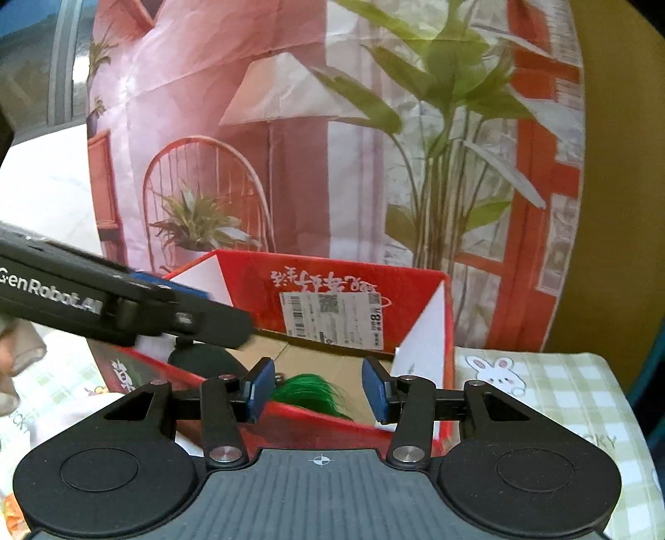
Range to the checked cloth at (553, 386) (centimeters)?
31.9cm
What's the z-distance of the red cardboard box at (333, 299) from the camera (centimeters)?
39.2cm
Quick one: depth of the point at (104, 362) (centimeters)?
24.1cm
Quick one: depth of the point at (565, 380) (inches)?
12.7in
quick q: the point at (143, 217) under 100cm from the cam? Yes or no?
yes
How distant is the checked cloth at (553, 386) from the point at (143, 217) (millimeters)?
969mm
